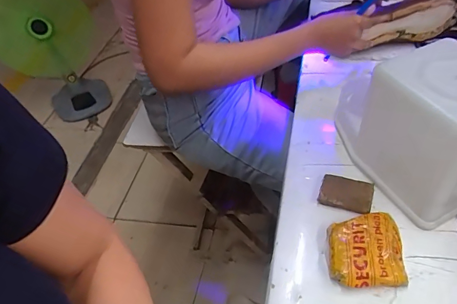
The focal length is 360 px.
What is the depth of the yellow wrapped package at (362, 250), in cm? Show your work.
Endpoints: (327, 250), (402, 250)
Physical size ≈ 9.0 cm
Size in the image = 402 - 327 = 75 px
Distance from the camera = focal length × physical size / size in the image = 360 × 9.0 / 75 = 43.2 cm
